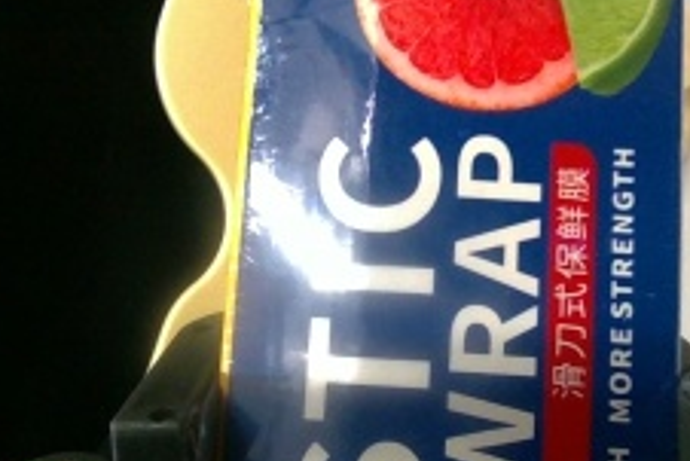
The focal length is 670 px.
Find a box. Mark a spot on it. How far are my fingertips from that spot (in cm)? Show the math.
Where the fingertips would meet: at (405, 367), depth ≈ 11.2 cm
Box: at (456, 331), depth ≈ 7.7 cm
Forward = object depth - fingertip depth = 7.7 - 11.2 = -3.5 cm
Right of the fingertips ≈ 0.3 cm
Down from the fingertips ≈ -0.6 cm
Distance = sqrt(forward^2 + right^2 + down^2) = sqrt((-3.5)^2 + 0.3^2 + (-0.6)^2) = 3.6 cm
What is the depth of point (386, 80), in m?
0.081
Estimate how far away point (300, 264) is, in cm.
7.9
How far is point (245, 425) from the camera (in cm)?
7.8
